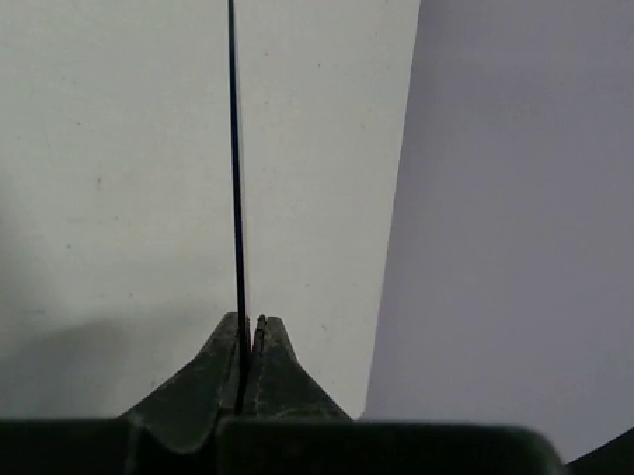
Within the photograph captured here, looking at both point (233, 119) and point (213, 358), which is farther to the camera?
point (233, 119)

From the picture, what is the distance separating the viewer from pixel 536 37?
64.4 cm

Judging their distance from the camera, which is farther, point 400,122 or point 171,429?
point 400,122

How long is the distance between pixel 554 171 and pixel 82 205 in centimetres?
59.2

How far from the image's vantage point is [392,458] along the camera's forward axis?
3.2 centimetres

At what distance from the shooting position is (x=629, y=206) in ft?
2.025

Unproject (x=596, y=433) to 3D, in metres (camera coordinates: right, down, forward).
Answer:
(0.311, 0.219, 0.623)

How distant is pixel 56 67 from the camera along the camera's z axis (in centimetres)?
13.5

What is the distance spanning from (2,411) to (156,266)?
7.2cm

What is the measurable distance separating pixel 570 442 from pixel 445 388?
14.6 centimetres

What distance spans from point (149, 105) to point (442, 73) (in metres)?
0.556

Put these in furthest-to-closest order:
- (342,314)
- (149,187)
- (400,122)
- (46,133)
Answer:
(400,122)
(342,314)
(149,187)
(46,133)

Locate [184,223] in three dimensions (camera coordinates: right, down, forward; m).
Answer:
(-0.050, -0.005, 0.204)

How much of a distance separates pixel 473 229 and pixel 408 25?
241 millimetres

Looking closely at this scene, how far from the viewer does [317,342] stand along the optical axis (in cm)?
40.9

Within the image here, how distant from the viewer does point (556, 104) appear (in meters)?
0.638

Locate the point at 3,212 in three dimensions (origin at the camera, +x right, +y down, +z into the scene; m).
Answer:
(-0.074, -0.006, 0.124)

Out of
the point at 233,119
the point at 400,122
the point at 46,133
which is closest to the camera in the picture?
the point at 46,133

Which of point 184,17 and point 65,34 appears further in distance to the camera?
point 184,17

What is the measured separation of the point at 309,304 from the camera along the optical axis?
0.375 m

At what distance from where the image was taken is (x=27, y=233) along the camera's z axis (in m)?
0.132

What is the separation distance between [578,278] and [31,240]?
24.28 inches

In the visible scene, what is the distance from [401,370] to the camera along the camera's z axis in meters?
0.684
